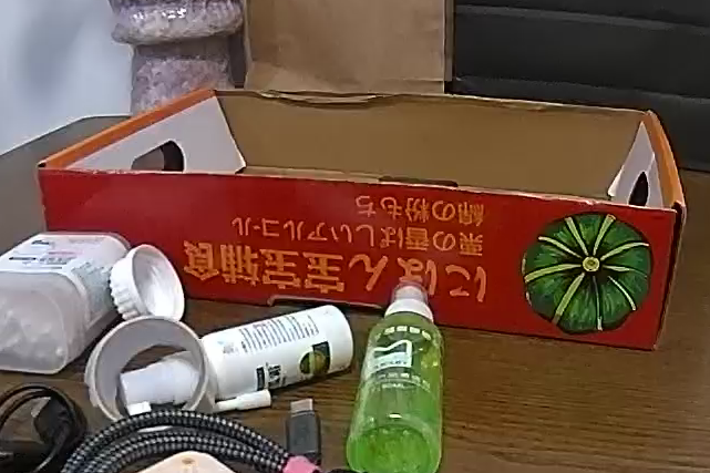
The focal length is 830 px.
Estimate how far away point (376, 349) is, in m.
0.32
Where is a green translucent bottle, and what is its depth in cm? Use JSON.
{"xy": [397, 421], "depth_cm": 27.2}
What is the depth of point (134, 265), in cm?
39.1
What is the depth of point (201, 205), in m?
0.40
